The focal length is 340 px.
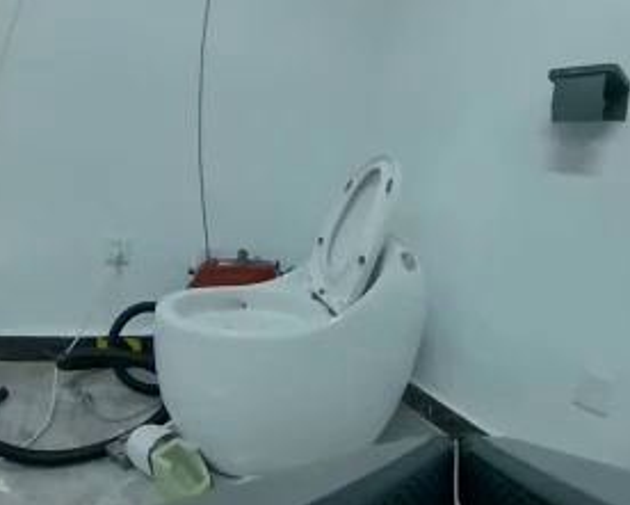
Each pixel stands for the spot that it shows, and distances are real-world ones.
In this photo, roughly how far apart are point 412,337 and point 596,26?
101.0cm

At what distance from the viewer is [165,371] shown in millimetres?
805

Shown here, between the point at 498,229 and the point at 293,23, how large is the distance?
126.9 centimetres

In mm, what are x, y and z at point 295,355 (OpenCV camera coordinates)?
(-47, 216, 745)

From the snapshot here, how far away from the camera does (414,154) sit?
50.65 inches

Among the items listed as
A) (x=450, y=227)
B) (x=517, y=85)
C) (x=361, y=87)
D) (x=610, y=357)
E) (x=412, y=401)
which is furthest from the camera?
(x=361, y=87)

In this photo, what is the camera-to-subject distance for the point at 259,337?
739mm

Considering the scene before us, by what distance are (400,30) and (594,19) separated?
962 mm

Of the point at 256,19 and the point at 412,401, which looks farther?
the point at 256,19

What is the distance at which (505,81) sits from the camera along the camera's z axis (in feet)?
2.979

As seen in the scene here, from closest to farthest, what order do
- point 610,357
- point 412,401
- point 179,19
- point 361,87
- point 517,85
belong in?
point 610,357 < point 517,85 < point 412,401 < point 179,19 < point 361,87

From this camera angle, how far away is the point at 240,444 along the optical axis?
30.84 inches

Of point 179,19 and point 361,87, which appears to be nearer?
point 179,19

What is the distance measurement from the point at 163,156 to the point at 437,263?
1.127 meters

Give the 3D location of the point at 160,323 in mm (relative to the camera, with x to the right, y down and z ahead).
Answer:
(-348, 151, 798)

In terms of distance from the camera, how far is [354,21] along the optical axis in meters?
1.521

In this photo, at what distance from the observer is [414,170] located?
1.281 metres

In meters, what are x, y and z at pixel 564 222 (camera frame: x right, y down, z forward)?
(0.619, -0.086, 0.714)

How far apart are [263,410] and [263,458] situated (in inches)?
6.13

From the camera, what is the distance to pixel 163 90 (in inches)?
53.47

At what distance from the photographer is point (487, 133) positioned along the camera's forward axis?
0.965 meters

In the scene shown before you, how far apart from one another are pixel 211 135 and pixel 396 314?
1.078m
